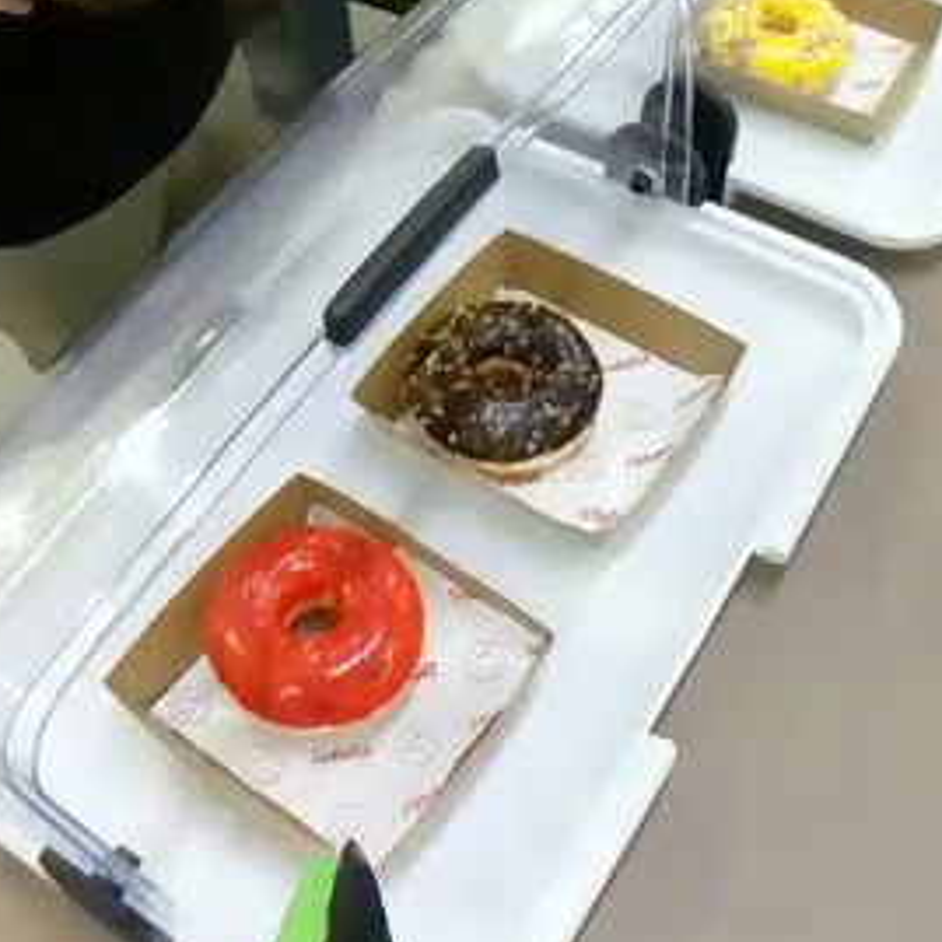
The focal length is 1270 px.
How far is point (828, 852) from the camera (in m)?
0.501
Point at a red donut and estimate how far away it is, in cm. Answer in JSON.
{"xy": [313, 625], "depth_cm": 51.5}
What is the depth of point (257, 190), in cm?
44.7
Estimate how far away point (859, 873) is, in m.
0.496
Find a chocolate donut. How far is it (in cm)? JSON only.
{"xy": [502, 379], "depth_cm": 58.5}
